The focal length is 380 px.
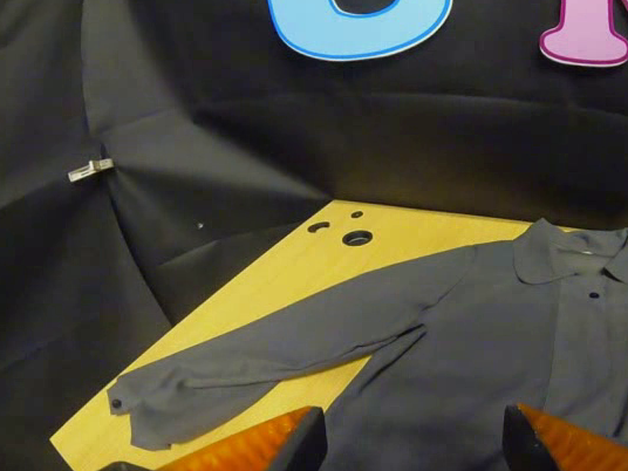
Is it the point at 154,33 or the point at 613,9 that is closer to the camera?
the point at 613,9

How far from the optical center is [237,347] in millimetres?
453

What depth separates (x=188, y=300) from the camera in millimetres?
885

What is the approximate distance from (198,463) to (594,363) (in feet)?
1.263

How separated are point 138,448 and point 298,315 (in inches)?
11.49

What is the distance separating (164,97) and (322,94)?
1.317 feet

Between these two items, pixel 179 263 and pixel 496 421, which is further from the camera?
pixel 179 263

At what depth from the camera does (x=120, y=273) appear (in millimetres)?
804

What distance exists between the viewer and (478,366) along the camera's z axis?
0.340 meters

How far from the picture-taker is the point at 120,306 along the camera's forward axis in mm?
803

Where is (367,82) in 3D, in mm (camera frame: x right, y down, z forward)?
(69, -268, 534)

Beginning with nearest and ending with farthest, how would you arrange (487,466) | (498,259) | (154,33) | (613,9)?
1. (487,466)
2. (613,9)
3. (498,259)
4. (154,33)

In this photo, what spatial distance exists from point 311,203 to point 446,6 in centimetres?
54.9

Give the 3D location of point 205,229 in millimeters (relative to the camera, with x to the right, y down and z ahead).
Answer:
(-262, -18, 874)

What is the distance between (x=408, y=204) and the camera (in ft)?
2.329

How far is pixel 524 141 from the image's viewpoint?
468mm

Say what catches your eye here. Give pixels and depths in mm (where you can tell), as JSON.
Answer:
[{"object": "small metal clip", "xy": [91, 168]}, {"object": "grey long-sleeved shirt", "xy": [559, 356], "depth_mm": 314}, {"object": "yellow table", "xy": [300, 267], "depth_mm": 629}]

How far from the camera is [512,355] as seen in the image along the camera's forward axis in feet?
1.106
